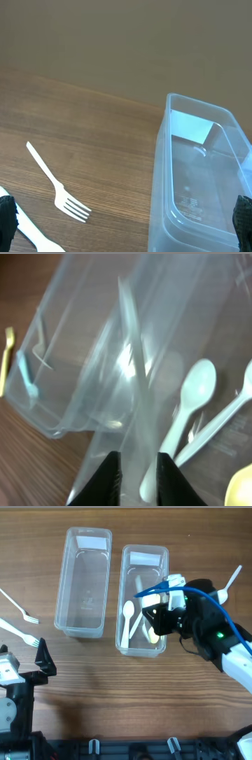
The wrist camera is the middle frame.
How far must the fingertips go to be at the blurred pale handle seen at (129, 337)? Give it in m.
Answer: 0.242
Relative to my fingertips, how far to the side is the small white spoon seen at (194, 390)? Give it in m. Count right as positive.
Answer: 0.059
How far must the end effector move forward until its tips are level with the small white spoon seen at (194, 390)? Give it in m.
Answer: 0.144
